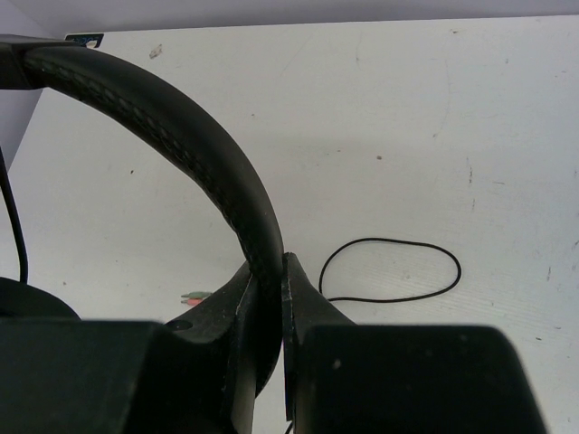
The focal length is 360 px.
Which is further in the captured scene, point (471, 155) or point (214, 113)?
point (214, 113)

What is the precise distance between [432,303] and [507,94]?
0.901 feet

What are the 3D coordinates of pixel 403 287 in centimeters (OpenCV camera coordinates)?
(13.2, 7.7, 41.3)

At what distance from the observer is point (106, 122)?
0.646m

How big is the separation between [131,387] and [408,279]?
414mm

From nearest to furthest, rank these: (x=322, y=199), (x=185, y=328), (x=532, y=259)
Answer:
(x=185, y=328), (x=532, y=259), (x=322, y=199)

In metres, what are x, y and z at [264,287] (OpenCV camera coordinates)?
(-0.008, 0.020, 0.109)

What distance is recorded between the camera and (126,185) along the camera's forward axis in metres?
0.590

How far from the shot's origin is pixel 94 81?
8.7 cm

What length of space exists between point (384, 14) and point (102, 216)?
54.6 centimetres

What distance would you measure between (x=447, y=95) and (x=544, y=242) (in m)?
0.215

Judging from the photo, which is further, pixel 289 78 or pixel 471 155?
pixel 289 78

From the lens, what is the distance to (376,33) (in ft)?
1.692

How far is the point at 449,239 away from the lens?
411 mm

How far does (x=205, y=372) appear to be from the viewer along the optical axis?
0.052 metres

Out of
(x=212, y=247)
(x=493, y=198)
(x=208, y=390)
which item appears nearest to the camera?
(x=208, y=390)

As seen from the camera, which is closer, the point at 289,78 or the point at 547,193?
the point at 547,193

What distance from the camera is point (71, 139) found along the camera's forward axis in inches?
26.15

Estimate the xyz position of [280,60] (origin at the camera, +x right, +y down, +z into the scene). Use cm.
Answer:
(-1.5, -25.7, 55.8)

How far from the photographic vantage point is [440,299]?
39.7cm

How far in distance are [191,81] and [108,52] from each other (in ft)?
0.770

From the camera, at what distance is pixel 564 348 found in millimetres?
350

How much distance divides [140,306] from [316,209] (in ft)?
0.964
